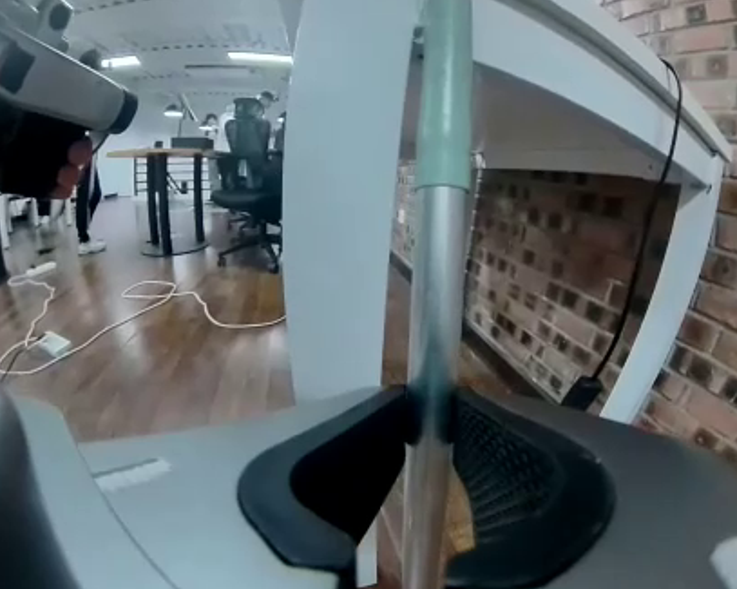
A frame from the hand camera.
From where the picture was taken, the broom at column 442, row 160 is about eighty-seven millimetres away.
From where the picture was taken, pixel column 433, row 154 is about eighty-eight millimetres away.
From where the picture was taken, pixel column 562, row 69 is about one hundred one millimetres away.
